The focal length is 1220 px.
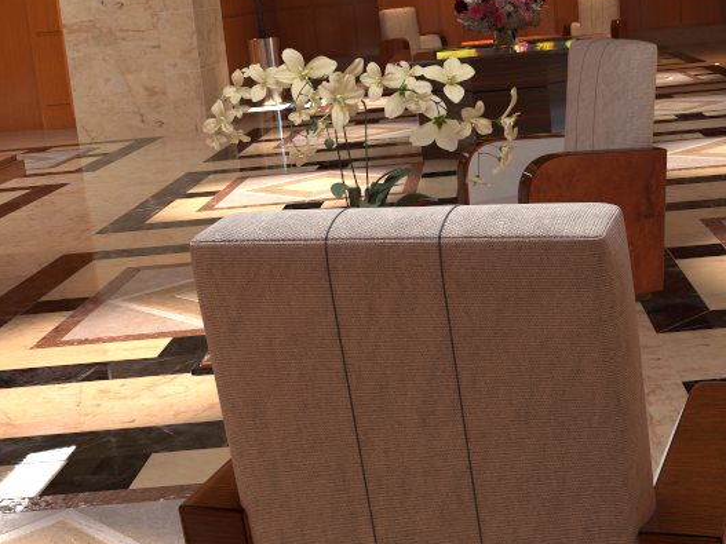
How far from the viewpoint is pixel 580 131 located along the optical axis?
469 cm

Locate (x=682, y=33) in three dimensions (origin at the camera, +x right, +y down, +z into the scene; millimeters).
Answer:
(4949, -3688, 18383)

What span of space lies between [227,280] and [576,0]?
1548 centimetres

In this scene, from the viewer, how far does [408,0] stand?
16469mm

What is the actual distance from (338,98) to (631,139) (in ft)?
6.15

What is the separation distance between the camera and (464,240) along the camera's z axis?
1397 millimetres

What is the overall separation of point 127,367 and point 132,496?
1.21m

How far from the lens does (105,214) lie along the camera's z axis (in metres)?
7.80

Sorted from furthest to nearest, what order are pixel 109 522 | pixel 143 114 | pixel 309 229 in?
pixel 143 114
pixel 109 522
pixel 309 229

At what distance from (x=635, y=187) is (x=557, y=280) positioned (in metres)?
3.11

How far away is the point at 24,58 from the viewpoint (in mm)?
14061

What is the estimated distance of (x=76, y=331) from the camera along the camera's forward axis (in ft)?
16.4

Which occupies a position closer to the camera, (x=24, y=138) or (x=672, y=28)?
(x=24, y=138)

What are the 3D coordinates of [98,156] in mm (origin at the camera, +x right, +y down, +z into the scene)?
(-2315, -1028, 10978)

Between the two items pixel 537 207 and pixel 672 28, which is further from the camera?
pixel 672 28

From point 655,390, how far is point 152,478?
144 cm

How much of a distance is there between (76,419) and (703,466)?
8.90 ft

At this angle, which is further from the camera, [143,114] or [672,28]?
[672,28]

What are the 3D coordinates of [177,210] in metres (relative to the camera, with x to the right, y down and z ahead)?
(-1.14, -0.39, 7.68)

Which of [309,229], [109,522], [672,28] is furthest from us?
[672,28]

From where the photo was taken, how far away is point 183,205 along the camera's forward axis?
7.80m

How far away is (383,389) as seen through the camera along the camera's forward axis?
1511mm

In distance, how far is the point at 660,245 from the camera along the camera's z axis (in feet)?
14.5
